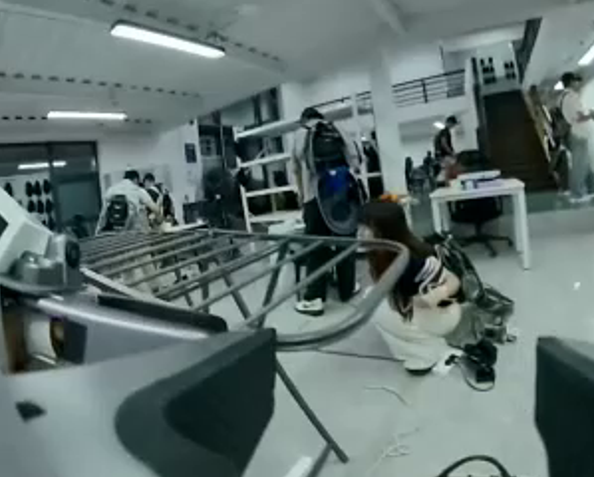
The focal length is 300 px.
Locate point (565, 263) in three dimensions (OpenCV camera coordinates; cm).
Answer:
(221.5, 30.2, 187.2)

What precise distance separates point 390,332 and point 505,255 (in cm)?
192.4

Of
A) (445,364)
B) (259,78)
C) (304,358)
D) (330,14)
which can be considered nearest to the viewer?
(445,364)

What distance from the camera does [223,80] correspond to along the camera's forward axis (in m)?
4.65

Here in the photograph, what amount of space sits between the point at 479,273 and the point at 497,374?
4.542 ft

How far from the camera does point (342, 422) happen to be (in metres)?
1.23

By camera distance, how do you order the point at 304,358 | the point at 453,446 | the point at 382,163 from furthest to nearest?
1. the point at 382,163
2. the point at 304,358
3. the point at 453,446

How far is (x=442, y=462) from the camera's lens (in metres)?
0.86

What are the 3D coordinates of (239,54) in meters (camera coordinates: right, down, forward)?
(-0.866, -2.288, 3.544)

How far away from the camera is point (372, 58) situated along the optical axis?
3.31m

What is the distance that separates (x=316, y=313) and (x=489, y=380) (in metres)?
1.47

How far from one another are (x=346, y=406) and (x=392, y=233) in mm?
829

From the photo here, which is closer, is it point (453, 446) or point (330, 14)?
point (453, 446)

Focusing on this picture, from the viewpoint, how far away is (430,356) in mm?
1347

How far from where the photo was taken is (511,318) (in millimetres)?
1494

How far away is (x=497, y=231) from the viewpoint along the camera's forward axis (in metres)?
2.87

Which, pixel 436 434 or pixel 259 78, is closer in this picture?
pixel 436 434

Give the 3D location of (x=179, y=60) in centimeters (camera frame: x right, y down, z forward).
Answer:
(-170.6, -226.7, 371.4)

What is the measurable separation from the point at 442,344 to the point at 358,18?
139.64 inches

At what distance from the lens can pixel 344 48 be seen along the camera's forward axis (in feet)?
11.52

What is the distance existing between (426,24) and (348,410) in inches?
151.80

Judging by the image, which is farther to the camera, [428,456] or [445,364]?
[445,364]

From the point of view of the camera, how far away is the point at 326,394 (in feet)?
4.74
